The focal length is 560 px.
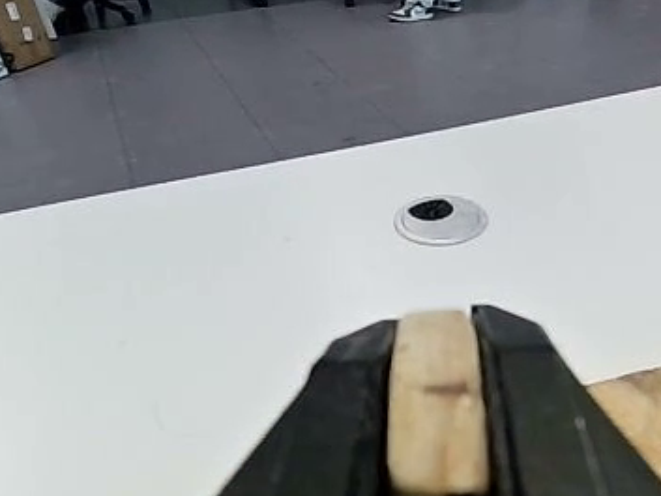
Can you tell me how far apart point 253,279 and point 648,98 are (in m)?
0.346

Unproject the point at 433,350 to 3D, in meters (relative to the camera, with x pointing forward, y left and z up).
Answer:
(0.077, -0.014, -0.014)

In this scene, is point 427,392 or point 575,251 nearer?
point 427,392

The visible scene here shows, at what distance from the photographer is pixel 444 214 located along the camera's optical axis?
1.110 ft

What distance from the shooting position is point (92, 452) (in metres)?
0.225

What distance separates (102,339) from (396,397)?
0.779 feet

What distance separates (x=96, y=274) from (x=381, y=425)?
0.284 m

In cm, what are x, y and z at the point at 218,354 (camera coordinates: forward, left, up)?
(26.2, 5.1, -4.9)

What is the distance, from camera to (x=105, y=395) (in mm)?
247

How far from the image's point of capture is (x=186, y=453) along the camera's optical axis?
0.219m

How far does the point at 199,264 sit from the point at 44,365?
89 mm

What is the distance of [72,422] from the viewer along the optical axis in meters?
0.237

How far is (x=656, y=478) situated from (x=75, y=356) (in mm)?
262

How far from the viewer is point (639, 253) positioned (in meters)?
0.291

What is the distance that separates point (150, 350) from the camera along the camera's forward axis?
0.879 ft

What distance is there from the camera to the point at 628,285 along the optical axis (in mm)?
273

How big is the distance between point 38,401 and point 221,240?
12.6 cm

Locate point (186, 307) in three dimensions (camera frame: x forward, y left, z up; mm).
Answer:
(290, 71, -30)

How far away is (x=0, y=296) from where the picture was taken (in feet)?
1.016

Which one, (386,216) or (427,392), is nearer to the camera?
(427,392)

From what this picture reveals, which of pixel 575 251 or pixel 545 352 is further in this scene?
pixel 575 251
